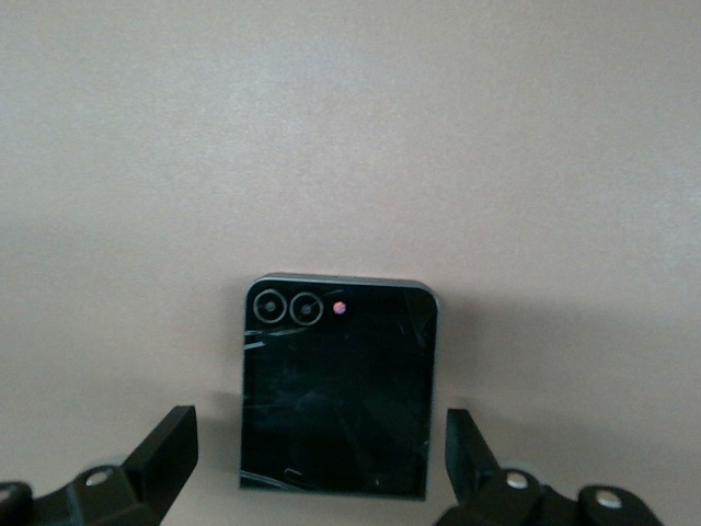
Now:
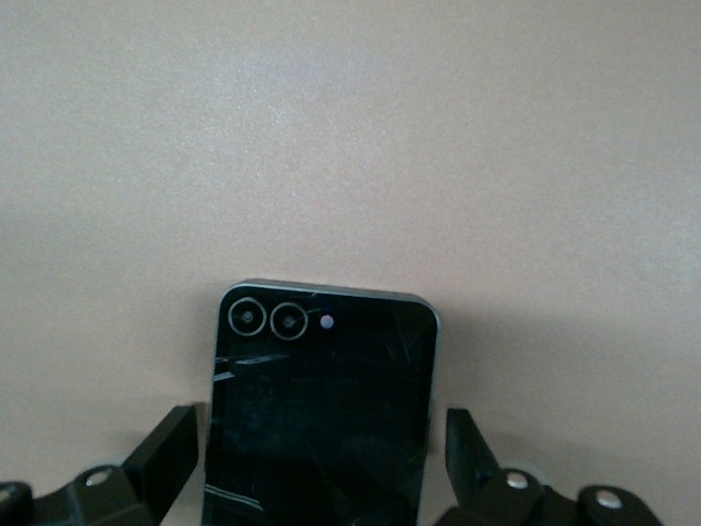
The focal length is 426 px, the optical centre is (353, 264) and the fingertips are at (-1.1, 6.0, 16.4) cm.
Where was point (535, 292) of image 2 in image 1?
[528, 274]
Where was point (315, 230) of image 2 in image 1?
[326, 227]
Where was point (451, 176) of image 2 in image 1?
[446, 173]
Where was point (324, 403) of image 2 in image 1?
[340, 380]
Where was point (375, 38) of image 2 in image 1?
[372, 52]
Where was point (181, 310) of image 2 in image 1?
[212, 303]
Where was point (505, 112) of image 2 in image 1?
[494, 111]
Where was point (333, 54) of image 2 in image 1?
[335, 68]
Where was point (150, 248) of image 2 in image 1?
[183, 250]
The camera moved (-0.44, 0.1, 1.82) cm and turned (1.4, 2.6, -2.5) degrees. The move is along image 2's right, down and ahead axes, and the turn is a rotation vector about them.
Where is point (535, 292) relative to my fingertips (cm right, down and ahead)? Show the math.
Same point in image 1: (528, 274)
Lens distortion: small
Corrected for the turn = (528, 274) rotated by (-1.4, -2.6, 2.5) degrees = (505, 291)
Shift in x = 505 - 535 = -30 px
Pixels from centre = 505 - 353 = 152 px
Depth = (focal length * move right - pixels from centre * move ahead) / shift = (426 * (-0.44) - 152 * 1.82) / (-30) = (-187.44 - 276.64) / (-30) = -464.08 / (-30) = 15.5 cm
Right of the camera = (x - centre x) * depth / focal length = (535 - 353) * 15.5 / 426 = 6.6 cm
Down from the camera = (y - centre y) * depth / focal length = (292 - 264) * 15.5 / 426 = 1.0 cm
Offset = (right, down, depth) - fingertips = (6.6, 1.0, 15.5) - (-1.1, 6.0, 16.4) = (7.7, -5.0, -0.9) cm
Between the fingers? no
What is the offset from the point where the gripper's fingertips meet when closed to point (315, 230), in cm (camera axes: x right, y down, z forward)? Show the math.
Same point in image 1: (326, 227)
Lens distortion: small
Corrected for the turn = (326, 227) rotated by (-1.4, -2.6, 2.5) degrees = (308, 236)
Shift in x = 308 - 315 = -7 px, too small to triangulate
Estimated depth: about 15.1 cm
Right of the camera = (x - centre x) * depth / focal length = (315 - 353) * 15.1 / 426 = -1.3 cm
Down from the camera = (y - centre y) * depth / focal length = (230 - 264) * 15.1 / 426 = -1.2 cm
Offset = (right, down, depth) - fingertips = (-1.3, -1.2, 15.1) - (-1.1, 6.0, 16.4) = (-0.2, -7.2, -1.3) cm
Between the fingers? no
